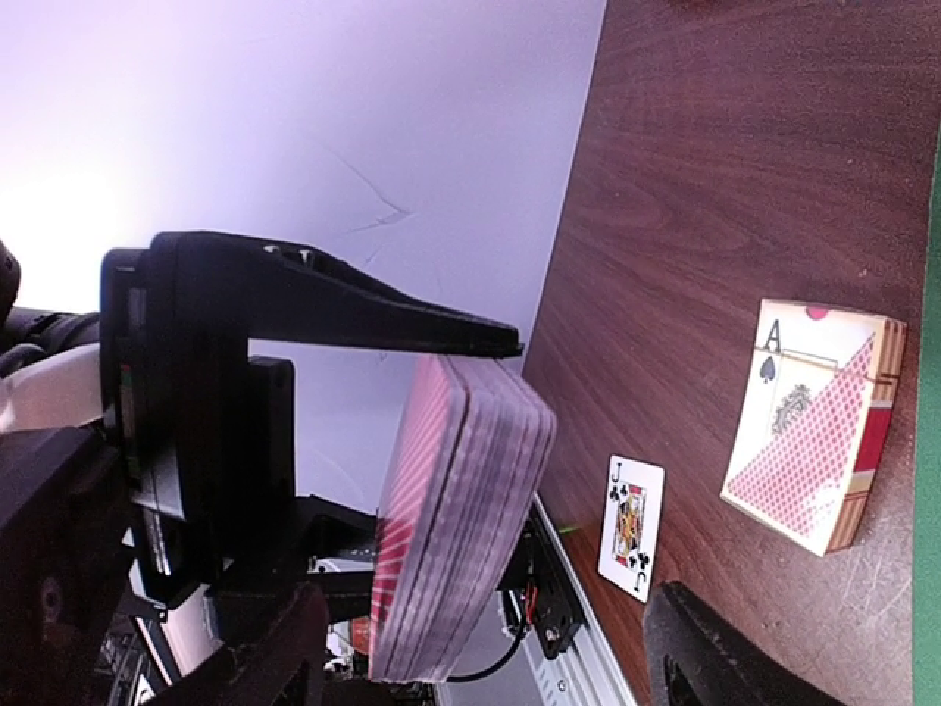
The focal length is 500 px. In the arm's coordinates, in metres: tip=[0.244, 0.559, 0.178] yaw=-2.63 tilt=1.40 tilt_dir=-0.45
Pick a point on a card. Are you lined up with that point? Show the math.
Card: at (635, 484)
Where the gripper would land, going straight down: (485, 616)
Error right in the image ≈ -0.166 m (as if seen from straight overhead; perspective puts the point's pixel right of the landing spot)
Error up in the image ≈ 0.078 m
Image right, in the arm's axes = (cos(yaw), sin(yaw)) = (cos(-2.63), sin(-2.63)) = (-0.872, -0.490)
Image up, in the arm's axes = (-sin(yaw), cos(yaw)) = (0.490, -0.872)
Move = error right * image right + error up * image up = -0.166 * (-0.872, -0.490) + 0.078 * (0.490, -0.872) = (0.183, 0.013) m
New position = tip + move = (0.244, 0.559) + (0.183, 0.013) = (0.427, 0.572) m
Length of the move = sqrt(0.183^2 + 0.013^2) = 0.183 m
Lined up (within 0.02 m)? 0.183 >= 0.02, so no
